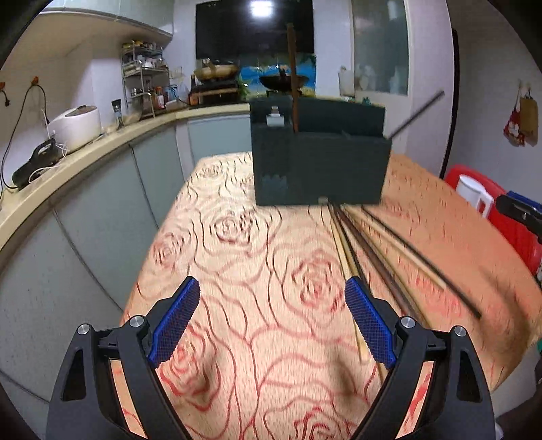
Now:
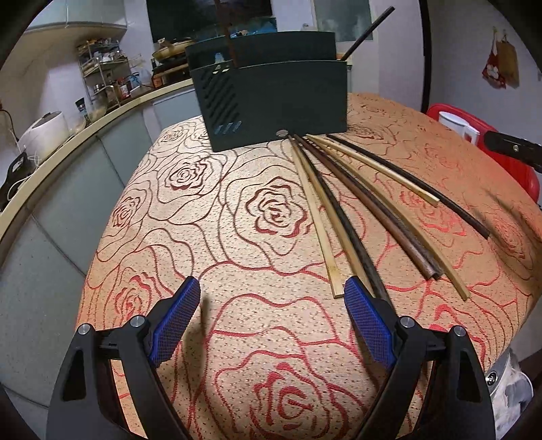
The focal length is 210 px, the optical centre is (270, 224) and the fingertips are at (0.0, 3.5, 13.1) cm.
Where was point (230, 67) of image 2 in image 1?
[290, 131]
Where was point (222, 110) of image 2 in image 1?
[274, 171]
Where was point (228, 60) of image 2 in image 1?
[290, 123]
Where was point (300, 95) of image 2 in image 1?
[347, 169]
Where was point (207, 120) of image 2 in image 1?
[259, 177]
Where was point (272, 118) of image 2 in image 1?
[317, 187]
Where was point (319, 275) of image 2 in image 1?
[350, 345]
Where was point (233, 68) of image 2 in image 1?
[293, 132]
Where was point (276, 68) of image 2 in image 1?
[330, 142]
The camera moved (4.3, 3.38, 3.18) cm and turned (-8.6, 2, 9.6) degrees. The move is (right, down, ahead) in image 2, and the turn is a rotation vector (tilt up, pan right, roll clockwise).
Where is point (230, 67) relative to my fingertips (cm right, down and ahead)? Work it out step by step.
In image 1: (290, 131)
Lens distortion: too large to triangulate
Estimated depth ≈ 19.9 cm
Right of the camera ≈ -4.9 cm
Down from the camera ≈ -19.2 cm
From the fingertips = (right, down, depth) − fingertips = (-4.9, -19.2, 19.9) − (0.0, 3.5, 13.1) = (-4.9, -22.7, 6.8) cm
Between the fingers? no
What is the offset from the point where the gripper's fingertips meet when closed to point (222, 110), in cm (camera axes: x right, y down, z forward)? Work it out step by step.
In image 1: (274, 171)
Lens distortion: too large to triangulate
Estimated depth ≈ 24.0 cm
Right of the camera ≈ -6.3 cm
Down from the camera ≈ -14.9 cm
From the fingertips = (right, down, depth) − fingertips = (-6.3, -14.9, 24.0) − (0.0, 3.5, 13.1) = (-6.3, -18.4, 10.9) cm
Between the fingers? no
